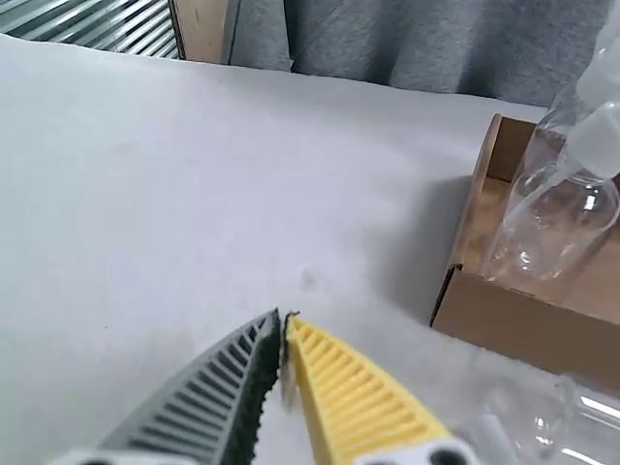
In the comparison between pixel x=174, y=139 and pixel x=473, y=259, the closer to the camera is pixel x=473, y=259.
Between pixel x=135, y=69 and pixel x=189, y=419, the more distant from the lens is pixel x=135, y=69.
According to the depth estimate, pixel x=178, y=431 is 7.9 centimeters from the camera.
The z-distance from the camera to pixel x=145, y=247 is 28.0 centimeters.
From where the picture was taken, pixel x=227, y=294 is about 25.6 centimeters away.
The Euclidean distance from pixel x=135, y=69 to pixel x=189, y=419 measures 46.7 centimeters.
